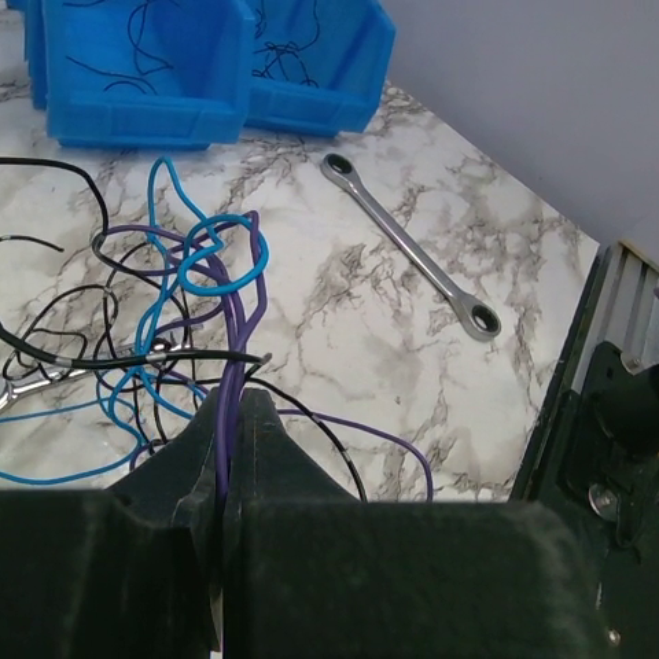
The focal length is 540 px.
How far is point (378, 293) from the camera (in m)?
0.458
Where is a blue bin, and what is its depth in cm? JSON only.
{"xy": [146, 74], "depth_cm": 49.2}
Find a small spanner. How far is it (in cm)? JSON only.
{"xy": [3, 391], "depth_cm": 29.7}
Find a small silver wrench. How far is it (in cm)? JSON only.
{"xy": [478, 319], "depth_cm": 48.6}
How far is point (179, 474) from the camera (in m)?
0.086
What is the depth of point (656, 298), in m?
0.632
